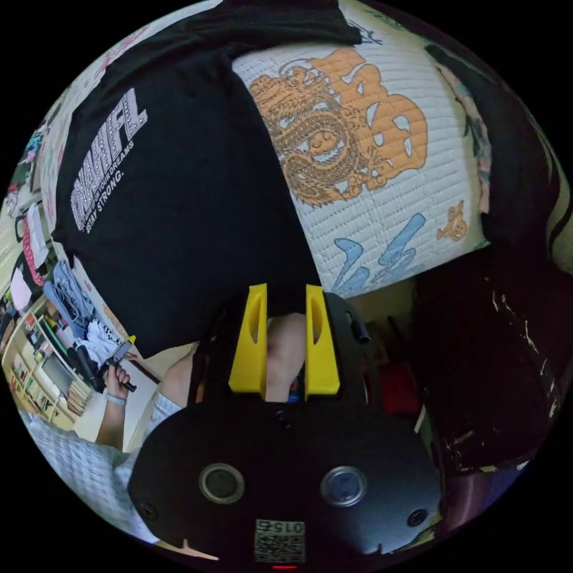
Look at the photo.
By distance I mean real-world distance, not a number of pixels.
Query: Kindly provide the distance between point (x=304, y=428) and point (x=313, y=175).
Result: About 182 millimetres apart.
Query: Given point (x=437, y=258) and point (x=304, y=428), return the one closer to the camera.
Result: Going with point (x=304, y=428).
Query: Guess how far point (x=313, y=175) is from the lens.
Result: Point (x=313, y=175) sits about 138 millimetres away.
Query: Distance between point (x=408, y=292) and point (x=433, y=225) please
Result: My estimate is 723 millimetres.
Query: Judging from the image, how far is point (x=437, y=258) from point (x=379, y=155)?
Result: Around 165 millimetres.
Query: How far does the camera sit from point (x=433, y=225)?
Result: The depth is 146 millimetres.
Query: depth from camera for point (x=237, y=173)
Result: Maybe 144 millimetres.
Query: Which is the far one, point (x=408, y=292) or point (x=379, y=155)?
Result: Farther: point (x=408, y=292)
